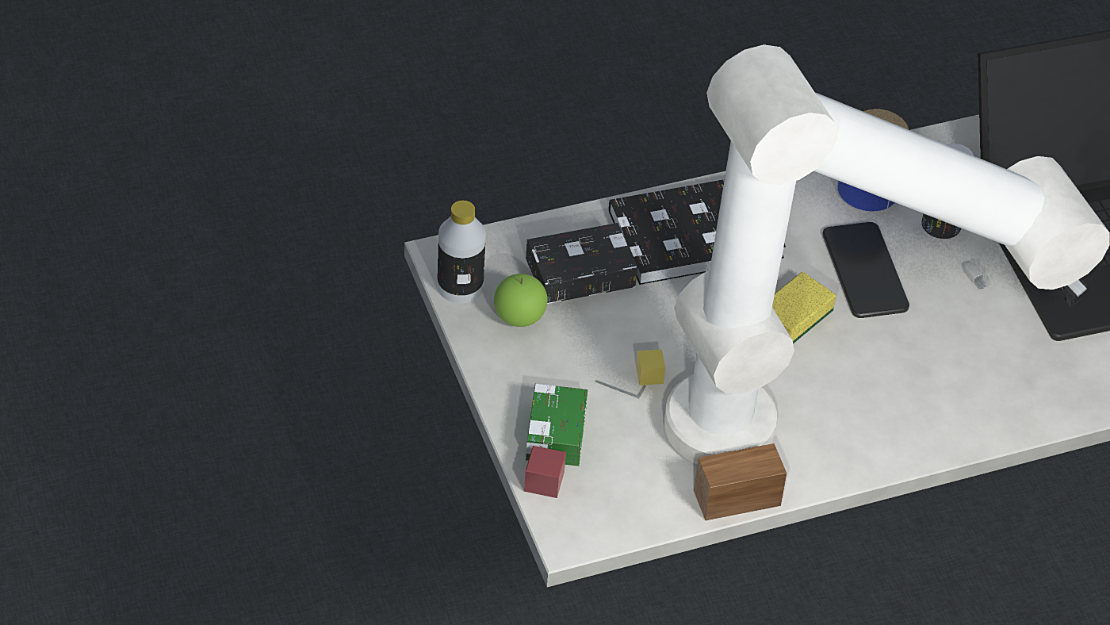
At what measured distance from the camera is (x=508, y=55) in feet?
16.78

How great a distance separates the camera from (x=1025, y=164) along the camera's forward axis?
124.33 inches

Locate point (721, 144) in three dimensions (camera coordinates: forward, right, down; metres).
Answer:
(4.983, 0.301, -0.304)

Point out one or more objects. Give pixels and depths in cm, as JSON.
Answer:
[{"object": "box", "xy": [582, 262], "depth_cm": 353.6}, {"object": "sponge", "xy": [802, 304], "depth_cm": 351.6}]

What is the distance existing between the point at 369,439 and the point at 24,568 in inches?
23.43

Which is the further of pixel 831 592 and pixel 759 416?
pixel 831 592

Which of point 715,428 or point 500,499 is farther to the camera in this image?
point 500,499

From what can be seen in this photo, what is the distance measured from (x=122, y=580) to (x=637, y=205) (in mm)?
1155

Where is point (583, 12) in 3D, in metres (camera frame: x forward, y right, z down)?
(5.203, 0.055, -0.569)

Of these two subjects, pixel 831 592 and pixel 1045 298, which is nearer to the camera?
pixel 1045 298

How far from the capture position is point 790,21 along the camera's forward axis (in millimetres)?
5214

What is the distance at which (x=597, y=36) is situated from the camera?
16.926ft

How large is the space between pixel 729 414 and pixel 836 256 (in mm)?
374

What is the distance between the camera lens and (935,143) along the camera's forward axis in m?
3.08

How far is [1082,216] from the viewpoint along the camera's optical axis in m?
3.11

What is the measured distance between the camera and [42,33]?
508.8 cm

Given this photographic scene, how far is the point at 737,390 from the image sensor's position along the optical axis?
3268 millimetres

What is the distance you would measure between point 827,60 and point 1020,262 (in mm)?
2044
